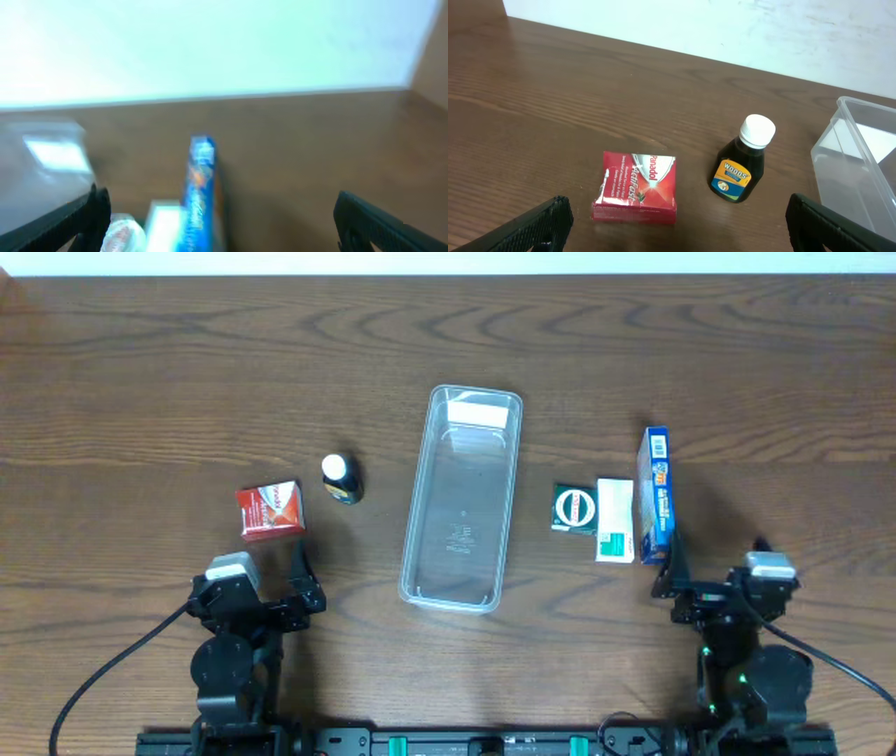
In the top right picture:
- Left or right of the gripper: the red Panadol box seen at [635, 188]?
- Left
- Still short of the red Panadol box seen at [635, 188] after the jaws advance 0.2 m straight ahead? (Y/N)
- N
